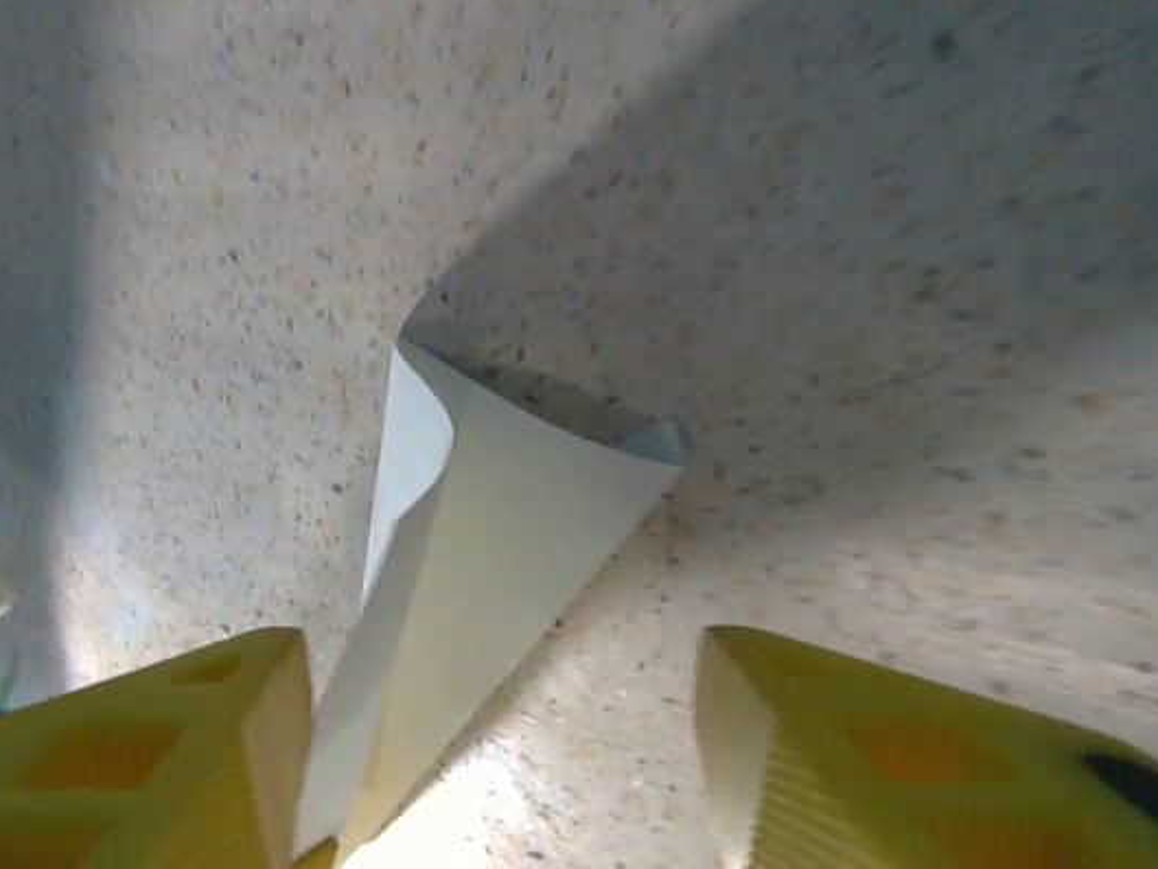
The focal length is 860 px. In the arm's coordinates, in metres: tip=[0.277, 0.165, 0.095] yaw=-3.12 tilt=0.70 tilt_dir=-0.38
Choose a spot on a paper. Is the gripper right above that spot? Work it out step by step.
Paper: at (502, 508)
Where the gripper would land: (783, 459)
Offset right in the image: about -0.066 m
Offset up in the image: about -0.025 m
Image right, in the arm's axes = (cos(yaw), sin(yaw)) = (cos(-3.12), sin(-3.12)) = (-1.000, -0.022)
Image up, in the arm's axes = (-sin(yaw), cos(yaw)) = (0.022, -1.000)
Move = offset right * image right + offset up * image up = -0.066 * (-1.000, -0.022) + (-0.025) * (0.022, -1.000) = (0.065, 0.026) m
New position = tip + move = (0.277, 0.165) + (0.065, 0.026) = (0.342, 0.191) m
Length of the move = sqrt(0.065^2 + 0.026^2) = 0.070 m
Lined up (within 0.02 m)? 0.070 >= 0.02, so no
